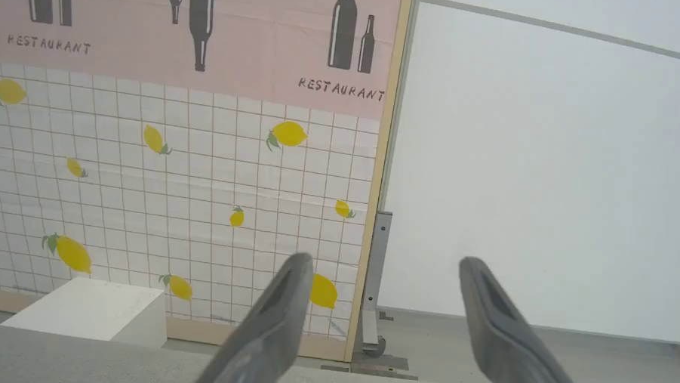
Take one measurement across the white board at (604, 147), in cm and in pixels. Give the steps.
Physical size: about 77.0 cm
Edges: (569, 329), (625, 46)
Size in the image = sqrt((625 - 569)^2 + (329 - 46)^2) = 288 px
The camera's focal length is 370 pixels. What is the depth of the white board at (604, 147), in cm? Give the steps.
Depth = focal length * physical size / size in the image = 370 * 77.0 / 288 = 98.9 cm
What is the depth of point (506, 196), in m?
0.989
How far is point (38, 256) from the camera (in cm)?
86.6
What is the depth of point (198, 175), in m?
0.804
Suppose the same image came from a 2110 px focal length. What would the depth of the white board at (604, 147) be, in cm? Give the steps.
Depth = focal length * physical size / size in the image = 2110 * 77.0 / 288 = 564.1 cm
